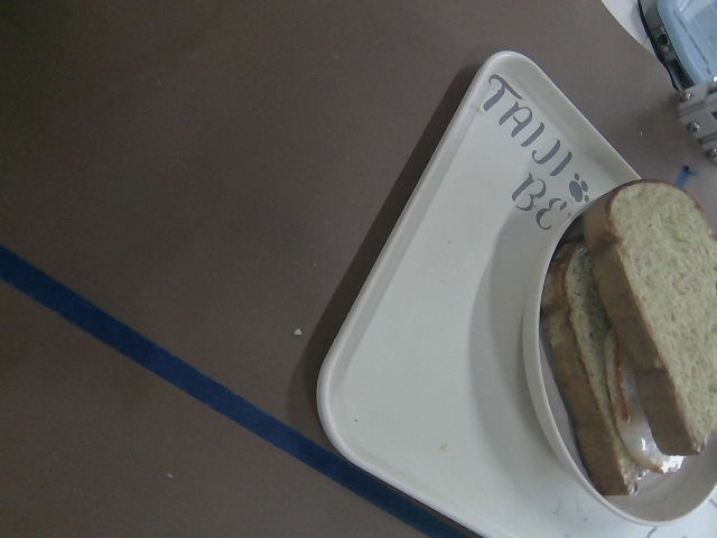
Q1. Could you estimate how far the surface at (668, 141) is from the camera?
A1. 41.7cm.

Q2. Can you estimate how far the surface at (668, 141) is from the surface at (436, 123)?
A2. 23.5cm.

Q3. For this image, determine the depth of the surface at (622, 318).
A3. 28.7cm.

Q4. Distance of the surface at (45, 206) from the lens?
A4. 19.9cm.

